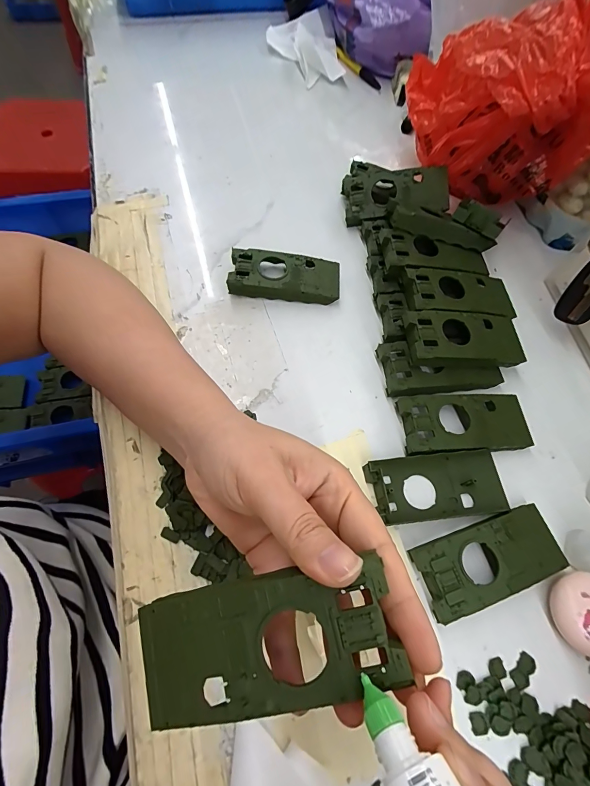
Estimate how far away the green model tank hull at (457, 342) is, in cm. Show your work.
Edges: (406, 338), (519, 338)
Physical size ≈ 9.5 cm
Size in pixels = 519 - 406 = 113 px
Focal length ≈ 350 px
Depth = focal length * physical size / size in pixels = 350 * 9.5 / 113 = 29.4 cm
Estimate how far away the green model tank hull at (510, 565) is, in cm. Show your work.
Edges: (427, 590), (554, 537)
Physical size ≈ 9.6 cm
Size in pixels = sqrt((554 - 427)^2 + (590 - 537)^2) = 138 px
Depth = focal length * physical size / size in pixels = 350 * 9.6 / 138 = 24.3 cm
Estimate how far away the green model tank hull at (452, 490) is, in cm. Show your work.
Edges: (374, 493), (500, 480)
Physical size ≈ 9.7 cm
Size in pixels = sqrt((500 - 374)^2 + (493 - 480)^2) = 127 px
Depth = focal length * physical size / size in pixels = 350 * 9.7 / 127 = 26.7 cm
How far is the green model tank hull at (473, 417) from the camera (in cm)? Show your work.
Edges: (402, 425), (525, 420)
Physical size ≈ 10.1 cm
Size in pixels = sqrt((525 - 402)^2 + (425 - 420)^2) = 123 px
Depth = focal length * physical size / size in pixels = 350 * 10.1 / 123 = 28.7 cm
